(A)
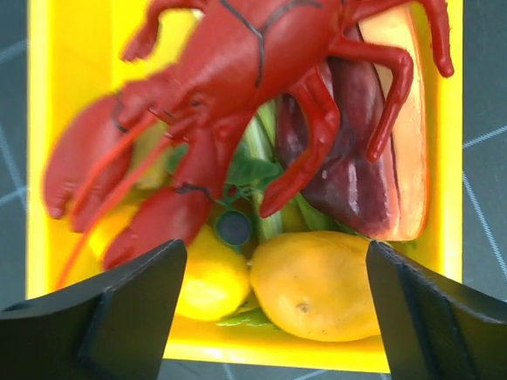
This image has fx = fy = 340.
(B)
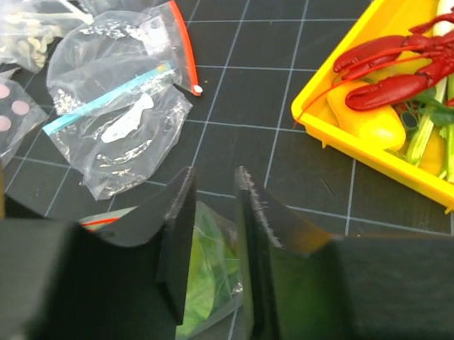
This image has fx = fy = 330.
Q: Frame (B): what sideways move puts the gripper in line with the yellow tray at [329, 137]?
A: Right 0.129 m.
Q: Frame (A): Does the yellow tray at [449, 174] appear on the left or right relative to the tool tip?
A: Right.
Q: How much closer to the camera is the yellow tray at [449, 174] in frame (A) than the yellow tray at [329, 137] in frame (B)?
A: 0.211 m.
